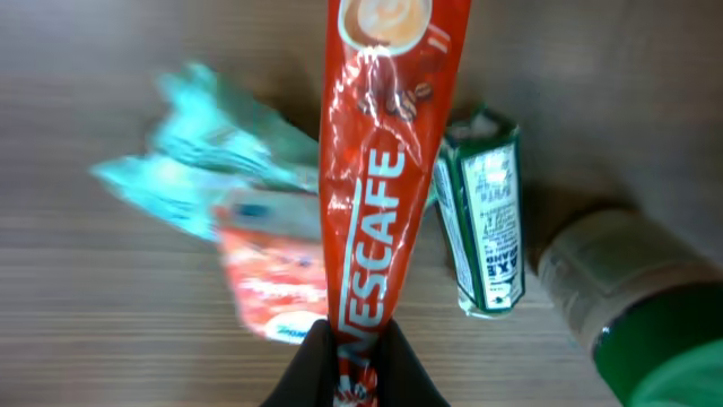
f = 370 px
Is a green-capped bottle in the frame? (Y/N) Y
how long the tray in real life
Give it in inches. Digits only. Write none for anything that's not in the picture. none
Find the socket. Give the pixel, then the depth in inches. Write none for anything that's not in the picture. none
Give the pixel coordinates of the red Nescafe sachet. Write none for anything that's not in the picture. (377, 192)
Find a small green box and give the pixel. Write none for anything that's not in the picture. (488, 215)
Where in the image do you see a teal packet, and how far from the camera (in inches)? Write none for anything that's not in the picture. (214, 147), 5 inches
